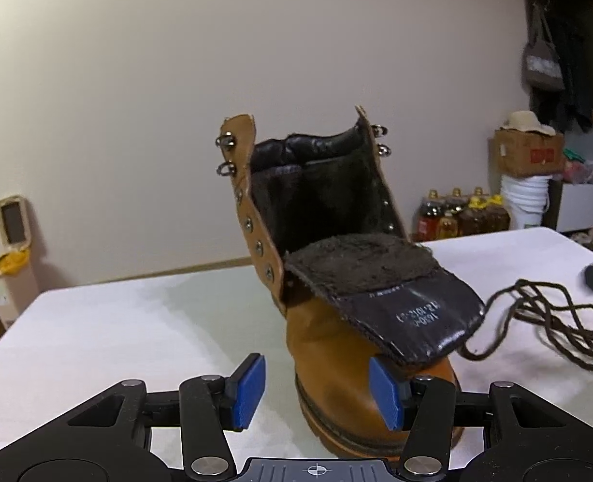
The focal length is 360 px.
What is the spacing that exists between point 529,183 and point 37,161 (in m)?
2.576

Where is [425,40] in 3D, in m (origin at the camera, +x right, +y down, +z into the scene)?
(0.643, -1.051, 1.587)

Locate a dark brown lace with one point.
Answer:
(556, 322)

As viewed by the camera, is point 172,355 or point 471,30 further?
point 471,30

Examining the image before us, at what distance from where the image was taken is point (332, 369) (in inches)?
6.76

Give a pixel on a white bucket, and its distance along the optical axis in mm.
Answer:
[526, 191], 1683 mm

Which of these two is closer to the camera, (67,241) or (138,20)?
(138,20)

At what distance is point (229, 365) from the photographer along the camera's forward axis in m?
0.256

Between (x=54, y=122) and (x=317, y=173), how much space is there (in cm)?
173.5

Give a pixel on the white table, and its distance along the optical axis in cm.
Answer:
[122,332], 31.3 cm

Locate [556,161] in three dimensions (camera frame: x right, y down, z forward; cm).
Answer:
(145.3, -48.4, 162.8)

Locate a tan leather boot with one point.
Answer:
[339,356]

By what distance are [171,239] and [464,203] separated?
1524 millimetres

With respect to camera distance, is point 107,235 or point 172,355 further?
point 107,235

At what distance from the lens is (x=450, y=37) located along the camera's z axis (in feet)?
5.228

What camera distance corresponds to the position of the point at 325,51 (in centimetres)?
155.2

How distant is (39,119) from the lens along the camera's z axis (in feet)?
4.573

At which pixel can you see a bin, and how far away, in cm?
(10, 264), 137.9 cm

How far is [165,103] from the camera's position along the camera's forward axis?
4.959 feet

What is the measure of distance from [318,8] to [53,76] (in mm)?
1305

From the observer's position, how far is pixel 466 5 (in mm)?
1528

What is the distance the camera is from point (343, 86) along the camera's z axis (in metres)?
1.625
